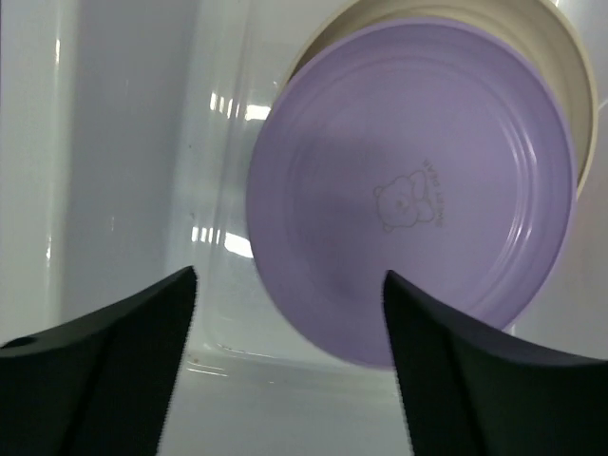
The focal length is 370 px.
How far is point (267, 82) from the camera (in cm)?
25.7
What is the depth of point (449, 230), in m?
0.22
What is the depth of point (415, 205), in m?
0.21
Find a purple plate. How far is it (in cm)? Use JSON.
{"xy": [414, 154], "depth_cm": 20.5}
